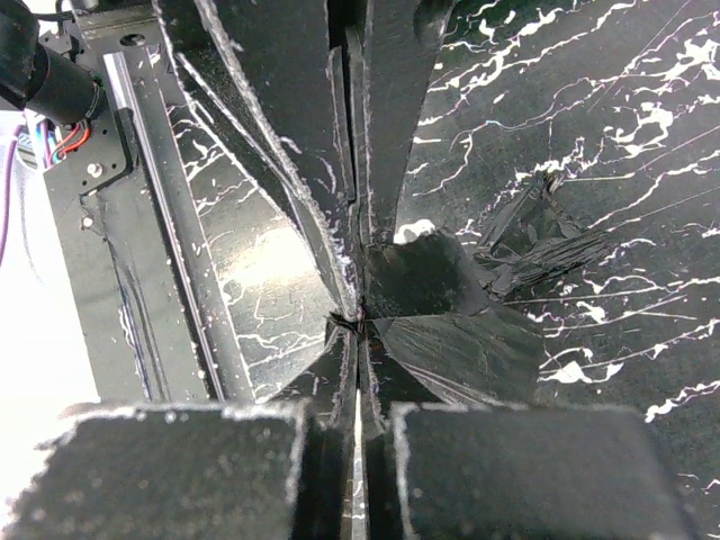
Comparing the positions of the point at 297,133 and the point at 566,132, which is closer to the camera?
the point at 297,133

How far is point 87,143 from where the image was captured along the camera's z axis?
0.457 metres

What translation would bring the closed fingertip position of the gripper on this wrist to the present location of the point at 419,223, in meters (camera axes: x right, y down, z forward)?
(0.047, -0.062, 0.216)

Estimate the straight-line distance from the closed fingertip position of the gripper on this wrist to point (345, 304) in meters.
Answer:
0.032

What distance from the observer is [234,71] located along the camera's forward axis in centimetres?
6.6

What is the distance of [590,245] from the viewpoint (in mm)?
329

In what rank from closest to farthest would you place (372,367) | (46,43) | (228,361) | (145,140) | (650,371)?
(372,367) → (650,371) → (228,361) → (145,140) → (46,43)

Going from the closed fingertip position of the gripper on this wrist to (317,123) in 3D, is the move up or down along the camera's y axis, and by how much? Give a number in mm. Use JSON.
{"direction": "up", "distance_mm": 47}

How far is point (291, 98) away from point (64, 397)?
500 mm

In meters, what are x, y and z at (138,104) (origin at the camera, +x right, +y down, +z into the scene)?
(-0.237, -0.180, 0.459)

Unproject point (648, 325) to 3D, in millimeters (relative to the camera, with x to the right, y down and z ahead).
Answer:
(204, 37, 314)

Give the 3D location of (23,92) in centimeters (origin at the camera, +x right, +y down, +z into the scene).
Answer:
(-30.1, -16.1, 38.5)

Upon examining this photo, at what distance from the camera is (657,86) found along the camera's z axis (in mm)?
325

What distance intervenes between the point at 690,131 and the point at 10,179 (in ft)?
2.176

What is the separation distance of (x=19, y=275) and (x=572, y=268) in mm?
554

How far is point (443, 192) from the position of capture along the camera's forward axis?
1.188 feet

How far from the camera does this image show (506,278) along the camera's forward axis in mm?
343

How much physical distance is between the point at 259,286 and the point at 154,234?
12.8cm

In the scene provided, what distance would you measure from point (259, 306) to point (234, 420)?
1.222 feet

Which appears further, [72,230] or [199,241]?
[72,230]

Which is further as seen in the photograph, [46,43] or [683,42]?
[46,43]

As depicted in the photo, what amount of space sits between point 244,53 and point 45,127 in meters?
0.559

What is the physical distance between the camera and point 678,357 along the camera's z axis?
308mm

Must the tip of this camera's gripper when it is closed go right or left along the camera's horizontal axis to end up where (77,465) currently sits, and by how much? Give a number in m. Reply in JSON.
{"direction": "left", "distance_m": 0.019}

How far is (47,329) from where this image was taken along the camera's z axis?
1.507 ft

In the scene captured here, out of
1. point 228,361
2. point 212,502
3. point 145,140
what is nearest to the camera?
point 212,502

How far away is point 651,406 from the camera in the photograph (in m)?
0.309
